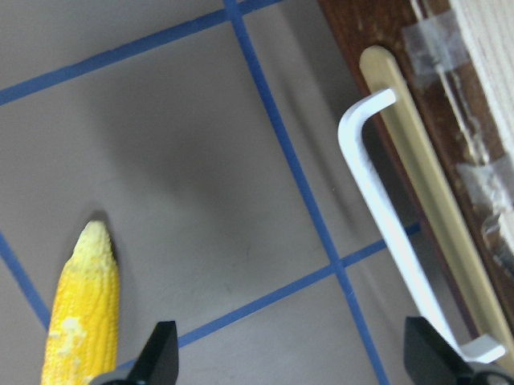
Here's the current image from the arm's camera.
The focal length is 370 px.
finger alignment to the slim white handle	right: 11.8 centimeters, down: 3.9 centimeters
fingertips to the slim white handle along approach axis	5.2 centimeters
